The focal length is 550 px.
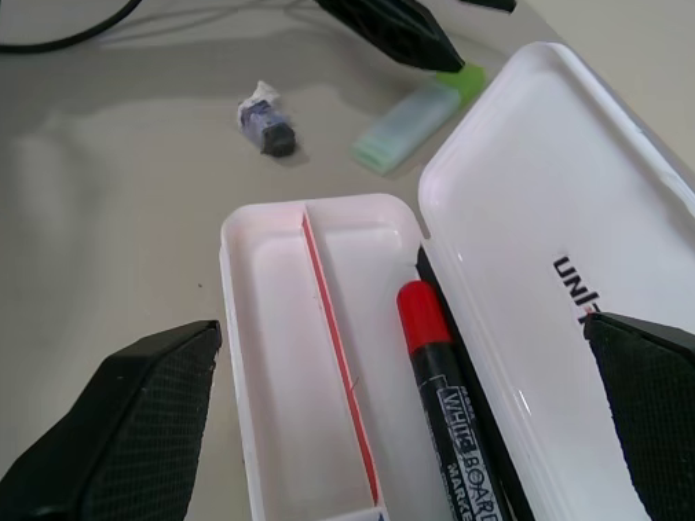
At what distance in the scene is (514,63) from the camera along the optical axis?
0.196 metres

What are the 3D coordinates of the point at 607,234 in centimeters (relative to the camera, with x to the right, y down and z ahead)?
(7.6, -0.8, 15.6)

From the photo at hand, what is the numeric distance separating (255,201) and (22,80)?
156 mm

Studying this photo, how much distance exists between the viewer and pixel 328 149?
0.909 feet

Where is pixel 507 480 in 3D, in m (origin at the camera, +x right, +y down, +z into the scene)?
(0.048, 0.066, 0.158)

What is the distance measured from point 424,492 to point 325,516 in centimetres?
3.2

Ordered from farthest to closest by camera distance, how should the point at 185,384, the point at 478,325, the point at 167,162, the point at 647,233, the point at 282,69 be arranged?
the point at 282,69 > the point at 167,162 > the point at 478,325 > the point at 647,233 > the point at 185,384

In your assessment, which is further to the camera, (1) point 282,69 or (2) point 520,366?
(1) point 282,69

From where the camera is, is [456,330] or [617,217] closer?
[617,217]

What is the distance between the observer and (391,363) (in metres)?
0.196

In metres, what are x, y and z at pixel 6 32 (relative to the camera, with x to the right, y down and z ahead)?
(-0.198, -0.132, 0.324)

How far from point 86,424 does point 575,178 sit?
0.152 m

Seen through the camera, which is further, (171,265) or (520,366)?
(171,265)

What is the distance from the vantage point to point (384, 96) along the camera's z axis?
31.0cm

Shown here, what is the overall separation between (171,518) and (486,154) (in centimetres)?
16.8

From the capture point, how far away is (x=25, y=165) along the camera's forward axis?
0.253 meters

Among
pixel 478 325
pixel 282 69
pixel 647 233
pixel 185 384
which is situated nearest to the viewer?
pixel 185 384

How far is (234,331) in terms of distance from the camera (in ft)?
0.601

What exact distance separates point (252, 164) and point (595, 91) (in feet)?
0.516

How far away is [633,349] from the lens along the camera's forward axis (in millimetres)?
85

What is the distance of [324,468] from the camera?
16.9 centimetres

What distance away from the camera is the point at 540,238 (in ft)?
0.579

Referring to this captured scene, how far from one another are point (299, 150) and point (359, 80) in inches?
2.91
